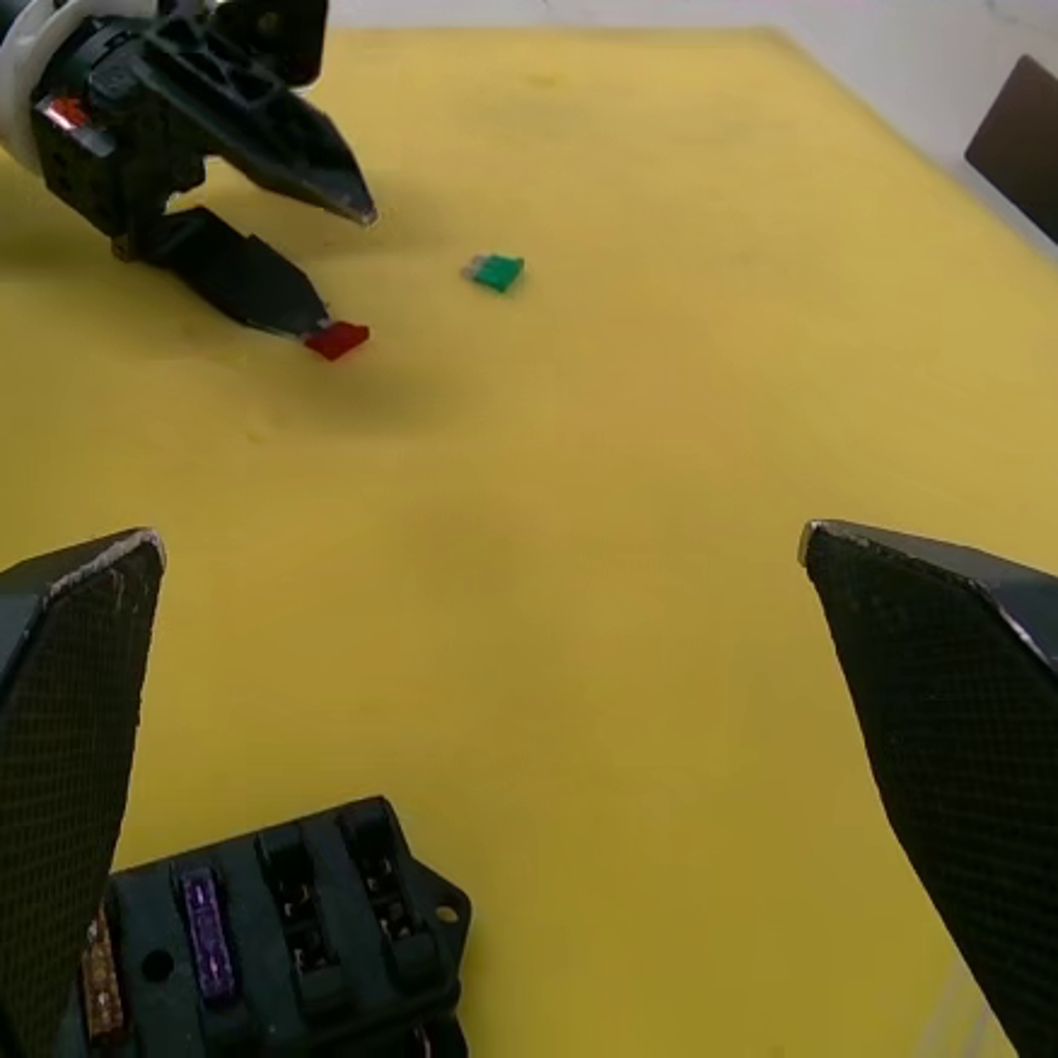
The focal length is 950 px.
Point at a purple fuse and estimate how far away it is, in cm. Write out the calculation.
Location: (201, 921)
Opposite edges: (196, 871), (222, 1004)
Span in the image = √((222 − 196)² + (1004 − 871)²) = 136 px
True span ≈ 2.3 cm
Depth = focal length × true span / span in the image = 950 × 2.3 / 136 = 16.1 cm
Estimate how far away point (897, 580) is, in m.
0.087
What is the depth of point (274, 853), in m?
0.176
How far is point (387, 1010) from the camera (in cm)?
16.1
